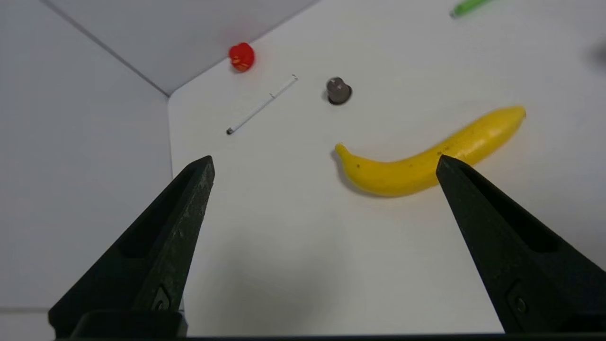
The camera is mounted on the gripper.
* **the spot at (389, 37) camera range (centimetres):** 42.0
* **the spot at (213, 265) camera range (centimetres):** 40.3
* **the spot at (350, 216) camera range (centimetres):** 35.0
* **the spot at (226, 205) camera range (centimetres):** 43.1
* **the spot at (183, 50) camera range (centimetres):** 52.5
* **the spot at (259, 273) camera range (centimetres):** 37.1
